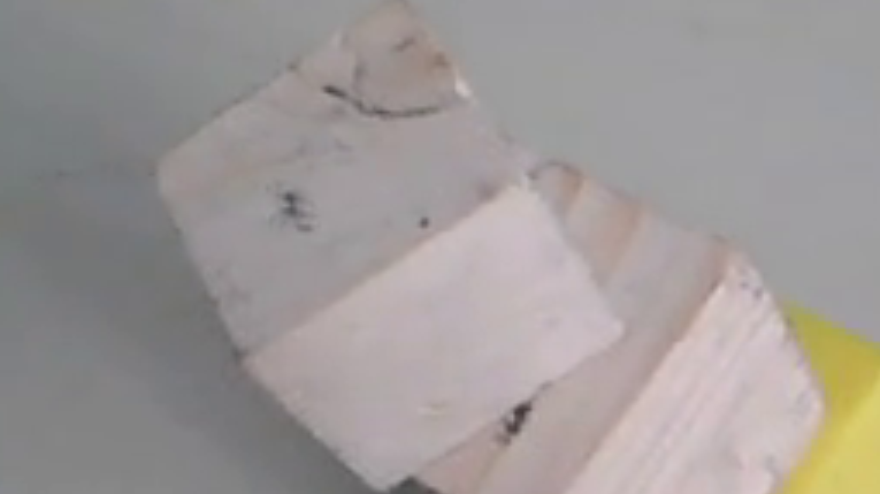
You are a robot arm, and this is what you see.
Looking at the tiny pale wood cube seen at (398,288), how wide is it? Answer in a sentence.
The width across the tiny pale wood cube seen at (398,288) works out to 40 mm.

